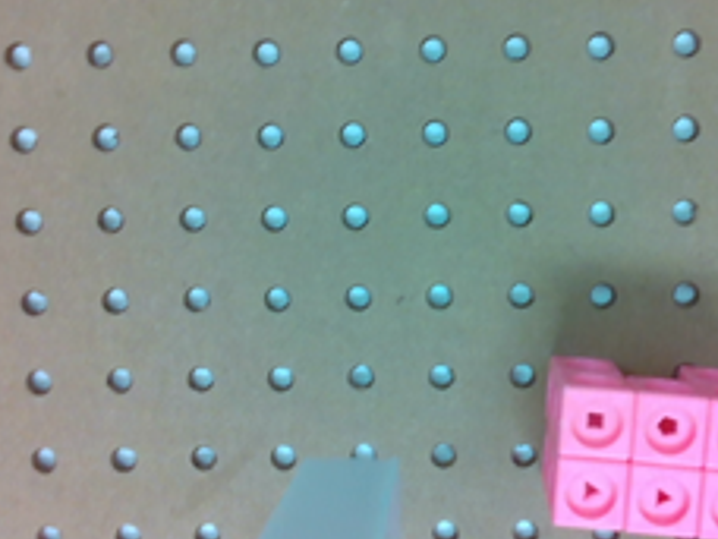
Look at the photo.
depth reading for the pink block at pixel (x=662, y=493) ... 10 inches
